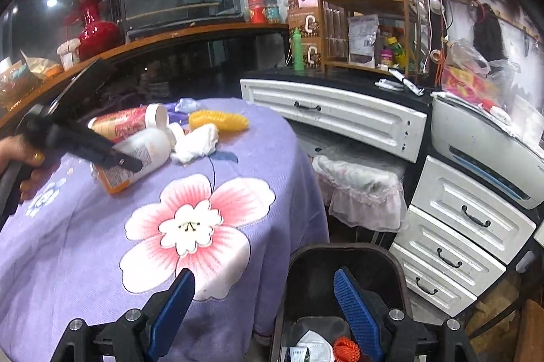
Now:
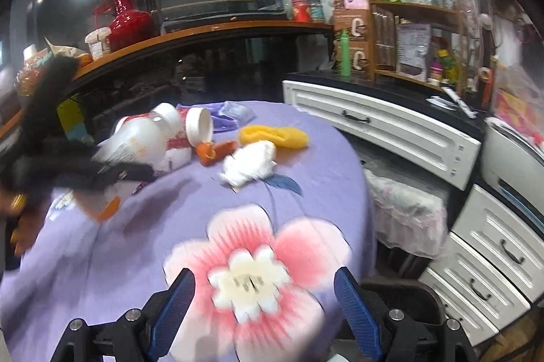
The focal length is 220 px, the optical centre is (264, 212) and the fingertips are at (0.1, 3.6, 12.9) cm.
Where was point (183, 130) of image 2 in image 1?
[143, 125]
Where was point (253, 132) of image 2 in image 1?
[198, 117]
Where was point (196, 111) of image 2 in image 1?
[153, 107]
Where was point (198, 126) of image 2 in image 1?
[155, 120]
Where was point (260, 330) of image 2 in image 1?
[196, 258]
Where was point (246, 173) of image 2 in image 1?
[194, 152]
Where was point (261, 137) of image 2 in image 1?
[205, 121]
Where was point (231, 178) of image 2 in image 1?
[182, 156]
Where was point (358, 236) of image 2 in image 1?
[283, 186]
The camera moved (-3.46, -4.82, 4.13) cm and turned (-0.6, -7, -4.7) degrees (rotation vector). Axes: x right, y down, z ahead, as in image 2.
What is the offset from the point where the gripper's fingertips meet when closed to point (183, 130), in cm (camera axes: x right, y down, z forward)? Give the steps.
In image 1: (143, 125)
Lens distortion: too large to triangulate
Depth by eye ≈ 29.1 cm
Right of the camera ≈ -11.8 cm
Down from the camera ≈ -12.1 cm
Offset = (right, down, depth) - fingertips = (-11.8, -12.1, 29.1) - (0.1, 3.6, 12.9) = (-11.9, -15.7, 16.2) cm
Between the fingers? no
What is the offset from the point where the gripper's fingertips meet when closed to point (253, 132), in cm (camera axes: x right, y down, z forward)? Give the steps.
In image 1: (198, 117)
Lens distortion: too large to triangulate
Depth by eye ≈ 26.7 cm
Right of the camera ≈ -1.4 cm
Down from the camera ≈ -10.2 cm
Offset = (right, down, depth) - fingertips = (-1.4, -10.2, 26.7) - (0.1, 3.6, 12.9) = (-1.5, -13.8, 13.8) cm
Between the fingers? no
